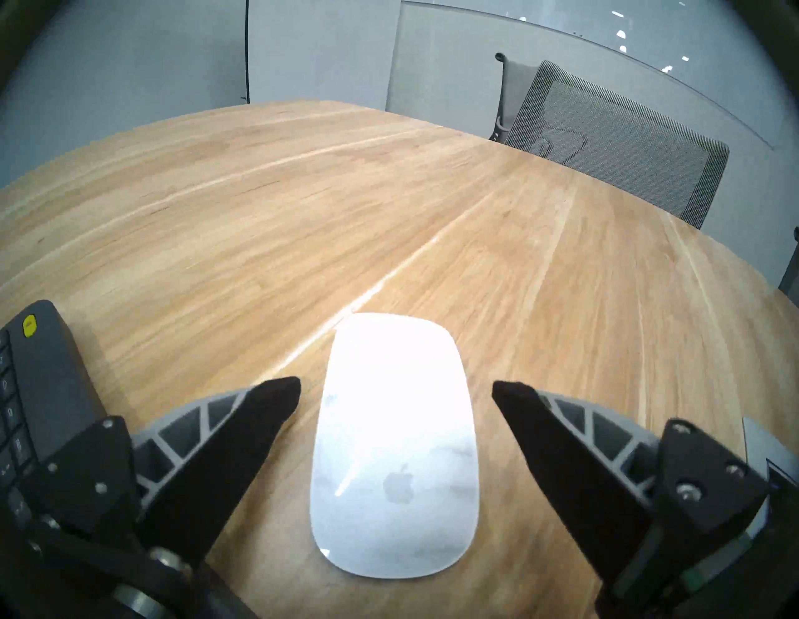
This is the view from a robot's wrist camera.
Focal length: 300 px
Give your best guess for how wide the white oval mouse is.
5.8cm
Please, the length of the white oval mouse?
11.0cm
